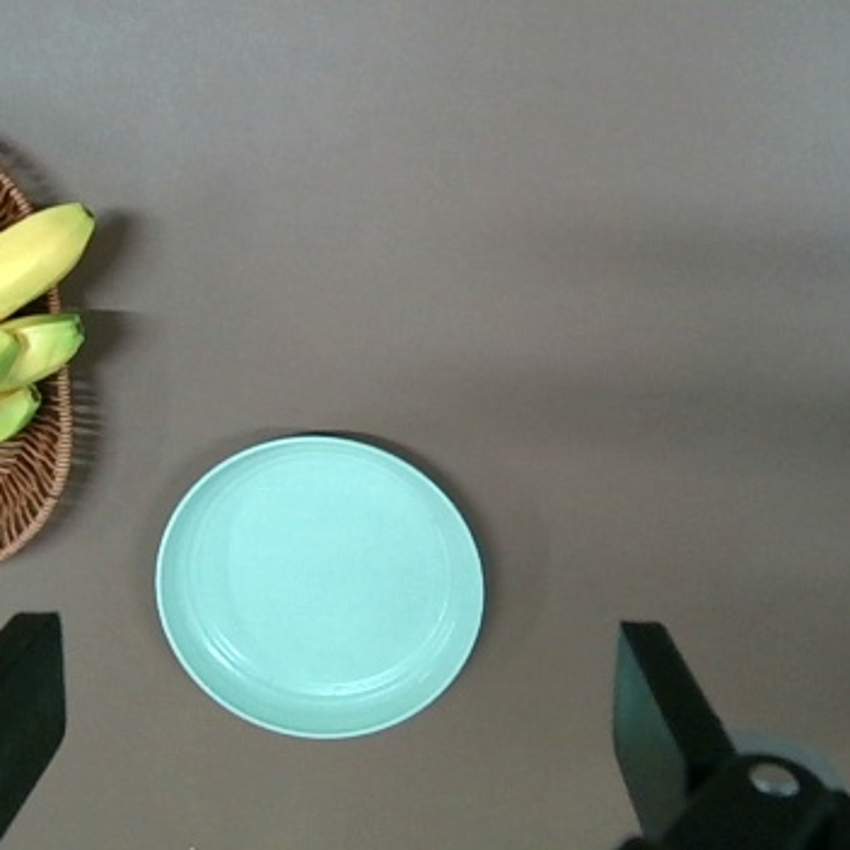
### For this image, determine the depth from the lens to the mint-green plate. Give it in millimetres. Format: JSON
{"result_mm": 585}

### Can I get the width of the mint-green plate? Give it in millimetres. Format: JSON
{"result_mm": 199}

